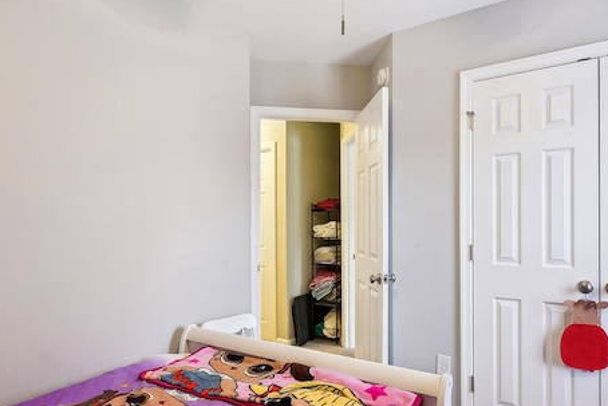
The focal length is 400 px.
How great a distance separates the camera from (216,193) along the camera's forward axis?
2491mm

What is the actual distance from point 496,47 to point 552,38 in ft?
0.93

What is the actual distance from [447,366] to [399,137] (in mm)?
1452

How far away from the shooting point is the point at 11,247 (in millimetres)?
1642

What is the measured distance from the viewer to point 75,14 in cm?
189

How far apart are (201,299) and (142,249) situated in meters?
0.49

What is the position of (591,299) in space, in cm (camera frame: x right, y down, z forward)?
(143, 48, 183)

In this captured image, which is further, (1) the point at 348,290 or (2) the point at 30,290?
(1) the point at 348,290

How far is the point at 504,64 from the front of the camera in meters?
2.13

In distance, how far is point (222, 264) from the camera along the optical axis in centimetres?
252

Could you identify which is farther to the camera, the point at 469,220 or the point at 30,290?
the point at 469,220

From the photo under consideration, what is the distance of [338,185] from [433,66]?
7.17 feet

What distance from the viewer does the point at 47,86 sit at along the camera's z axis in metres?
1.79

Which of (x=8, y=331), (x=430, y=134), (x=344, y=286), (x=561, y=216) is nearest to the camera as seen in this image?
(x=8, y=331)

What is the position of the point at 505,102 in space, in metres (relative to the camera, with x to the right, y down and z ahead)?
(1.13, -0.56, 2.14)

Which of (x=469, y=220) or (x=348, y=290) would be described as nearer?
(x=469, y=220)

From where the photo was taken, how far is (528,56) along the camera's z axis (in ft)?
6.84

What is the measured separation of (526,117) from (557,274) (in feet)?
2.78

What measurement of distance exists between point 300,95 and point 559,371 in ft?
8.05

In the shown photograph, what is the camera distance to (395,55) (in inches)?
101

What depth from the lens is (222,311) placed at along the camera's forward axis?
98.3 inches

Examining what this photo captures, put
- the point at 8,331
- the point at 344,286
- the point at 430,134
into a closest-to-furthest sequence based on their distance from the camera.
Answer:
1. the point at 8,331
2. the point at 430,134
3. the point at 344,286

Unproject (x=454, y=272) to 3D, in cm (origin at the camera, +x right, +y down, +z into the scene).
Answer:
(90, 42, 227)
